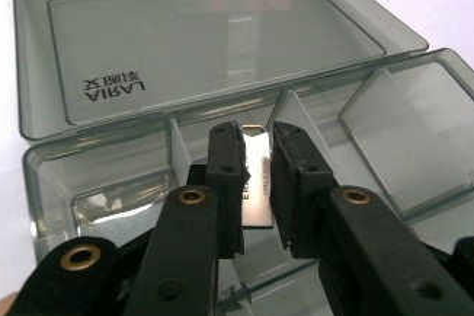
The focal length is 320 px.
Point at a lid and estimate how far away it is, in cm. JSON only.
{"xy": [137, 47], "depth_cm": 17.8}
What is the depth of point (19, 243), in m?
0.124
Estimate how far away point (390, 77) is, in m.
0.140
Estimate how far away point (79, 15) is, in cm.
18.2
